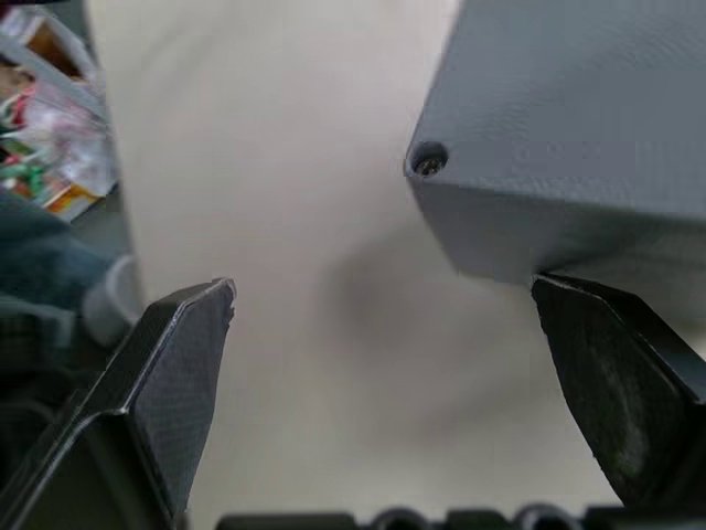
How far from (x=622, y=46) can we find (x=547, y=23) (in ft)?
0.049

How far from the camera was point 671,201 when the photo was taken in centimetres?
6.6

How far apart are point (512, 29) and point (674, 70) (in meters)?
0.031

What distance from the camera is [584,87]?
78 millimetres

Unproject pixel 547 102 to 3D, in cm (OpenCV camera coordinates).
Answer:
(3.6, -3.0, 8.0)

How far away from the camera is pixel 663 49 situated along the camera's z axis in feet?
0.247

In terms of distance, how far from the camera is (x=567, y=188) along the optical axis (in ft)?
0.239

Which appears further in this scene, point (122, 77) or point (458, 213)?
point (122, 77)

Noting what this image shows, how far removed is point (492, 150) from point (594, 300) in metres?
0.033

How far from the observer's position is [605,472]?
0.074m

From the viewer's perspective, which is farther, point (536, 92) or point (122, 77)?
point (122, 77)

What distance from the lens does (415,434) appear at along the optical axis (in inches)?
4.40

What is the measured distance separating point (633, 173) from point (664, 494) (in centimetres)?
4.8

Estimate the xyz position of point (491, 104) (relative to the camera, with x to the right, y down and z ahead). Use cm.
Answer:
(2.6, -3.0, 8.2)

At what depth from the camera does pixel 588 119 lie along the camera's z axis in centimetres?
7.6

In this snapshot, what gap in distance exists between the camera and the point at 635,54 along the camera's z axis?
0.252 ft

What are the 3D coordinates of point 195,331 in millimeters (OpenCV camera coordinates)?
(-28, 13, 78)

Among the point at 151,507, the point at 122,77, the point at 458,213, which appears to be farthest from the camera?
the point at 122,77

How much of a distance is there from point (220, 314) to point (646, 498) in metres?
0.082

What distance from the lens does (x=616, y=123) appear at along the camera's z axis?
0.244ft

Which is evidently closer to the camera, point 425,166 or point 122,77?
point 425,166

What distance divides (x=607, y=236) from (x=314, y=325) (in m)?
0.090

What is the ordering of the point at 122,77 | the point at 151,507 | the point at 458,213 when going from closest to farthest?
the point at 151,507 → the point at 458,213 → the point at 122,77
